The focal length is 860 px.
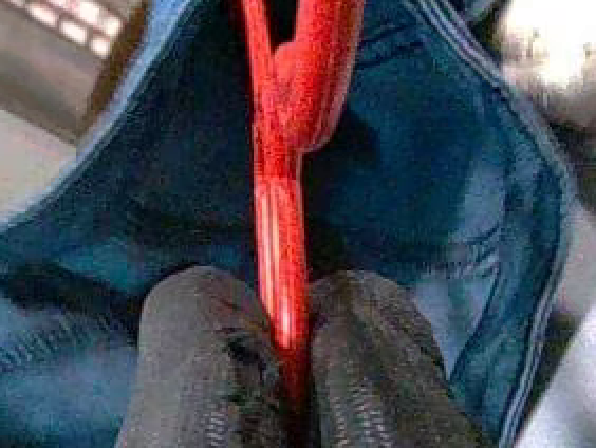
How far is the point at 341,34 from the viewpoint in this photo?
0.257 ft

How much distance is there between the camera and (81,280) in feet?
0.860

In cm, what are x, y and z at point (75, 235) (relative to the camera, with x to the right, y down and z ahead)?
(-5.9, 0.3, 22.3)

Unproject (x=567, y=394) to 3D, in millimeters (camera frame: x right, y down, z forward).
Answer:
(67, 43, 221)

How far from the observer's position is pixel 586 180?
10.16 inches

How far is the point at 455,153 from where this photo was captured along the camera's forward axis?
0.261 metres

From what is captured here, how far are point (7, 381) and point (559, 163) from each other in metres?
0.178

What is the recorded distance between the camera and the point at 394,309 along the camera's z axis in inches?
3.38

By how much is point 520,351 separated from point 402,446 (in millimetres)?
179

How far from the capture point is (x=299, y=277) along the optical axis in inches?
3.45

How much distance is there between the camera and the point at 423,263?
27.5 centimetres

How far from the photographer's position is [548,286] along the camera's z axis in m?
0.233

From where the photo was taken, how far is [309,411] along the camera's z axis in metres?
0.076

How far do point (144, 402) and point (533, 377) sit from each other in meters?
0.181

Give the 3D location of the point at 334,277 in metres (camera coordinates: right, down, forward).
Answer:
(0.004, 0.006, 0.093)
